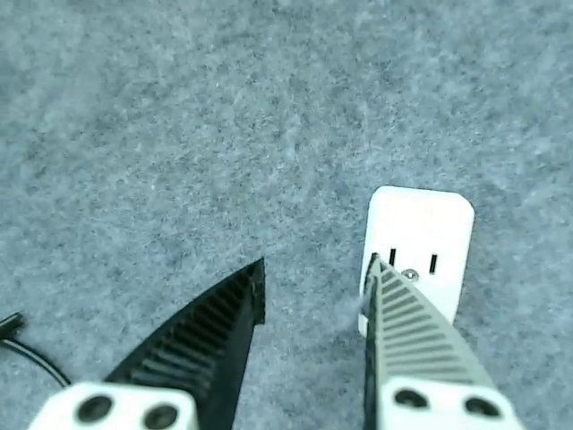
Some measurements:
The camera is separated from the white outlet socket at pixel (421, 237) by 14 centimetres.
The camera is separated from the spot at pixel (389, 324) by 10 centimetres.
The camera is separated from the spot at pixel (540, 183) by 13 centimetres.
